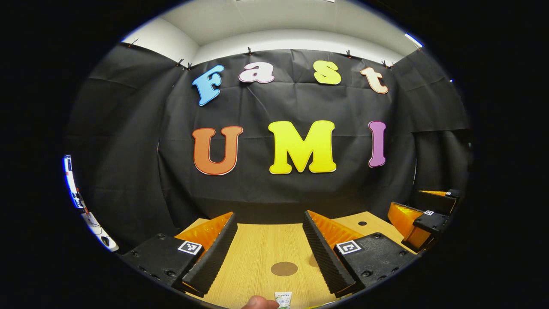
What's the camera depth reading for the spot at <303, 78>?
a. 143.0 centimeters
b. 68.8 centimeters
b. 68.8 centimeters

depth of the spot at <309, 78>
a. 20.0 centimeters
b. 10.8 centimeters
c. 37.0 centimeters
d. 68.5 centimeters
d. 68.5 centimeters

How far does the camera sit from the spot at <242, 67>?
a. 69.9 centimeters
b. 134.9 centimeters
a. 69.9 centimeters

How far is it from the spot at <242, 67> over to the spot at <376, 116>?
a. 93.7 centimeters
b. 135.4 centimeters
a. 93.7 centimeters

